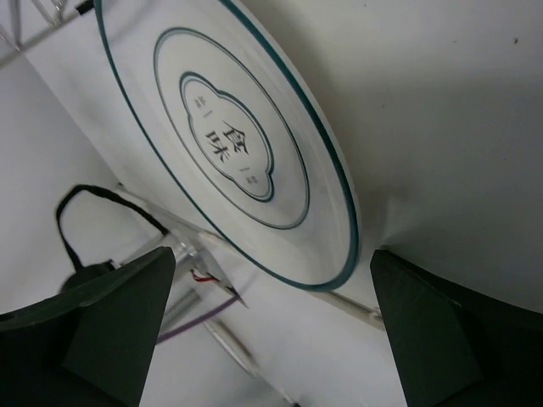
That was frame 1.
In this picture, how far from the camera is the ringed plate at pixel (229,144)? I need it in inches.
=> 7.0 in
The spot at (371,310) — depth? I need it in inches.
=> 7.3 in
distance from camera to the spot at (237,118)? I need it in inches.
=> 6.0 in
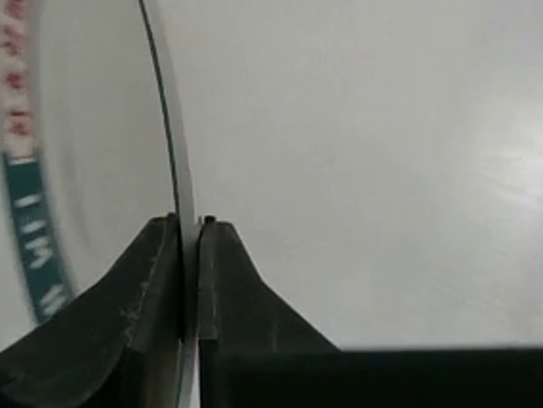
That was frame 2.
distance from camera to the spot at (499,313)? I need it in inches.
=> 11.8 in
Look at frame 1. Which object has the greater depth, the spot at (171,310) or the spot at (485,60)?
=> the spot at (171,310)
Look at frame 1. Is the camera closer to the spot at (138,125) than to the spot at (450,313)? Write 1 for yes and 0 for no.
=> 0
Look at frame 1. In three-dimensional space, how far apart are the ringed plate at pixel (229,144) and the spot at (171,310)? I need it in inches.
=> 28.1 in
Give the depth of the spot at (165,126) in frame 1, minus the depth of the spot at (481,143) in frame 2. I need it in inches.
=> -2.2 in
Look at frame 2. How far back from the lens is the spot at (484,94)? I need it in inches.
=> 11.3 in
